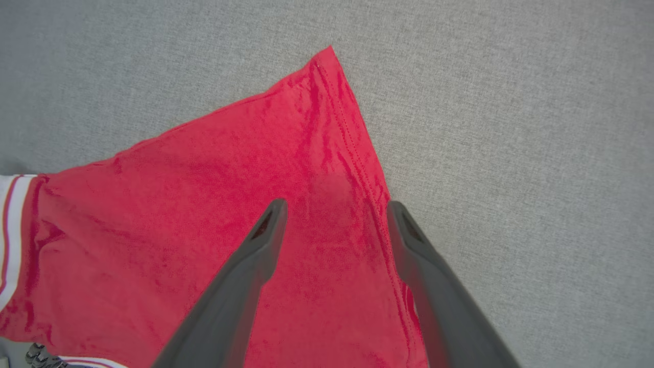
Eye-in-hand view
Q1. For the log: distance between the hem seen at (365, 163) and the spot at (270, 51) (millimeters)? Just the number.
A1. 113

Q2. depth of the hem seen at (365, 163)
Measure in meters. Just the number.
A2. 0.180

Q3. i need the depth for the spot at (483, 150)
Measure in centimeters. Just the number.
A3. 18.1

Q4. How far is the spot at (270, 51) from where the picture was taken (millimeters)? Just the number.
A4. 191

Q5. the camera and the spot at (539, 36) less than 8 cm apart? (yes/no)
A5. no

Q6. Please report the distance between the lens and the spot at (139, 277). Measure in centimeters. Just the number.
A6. 19.7

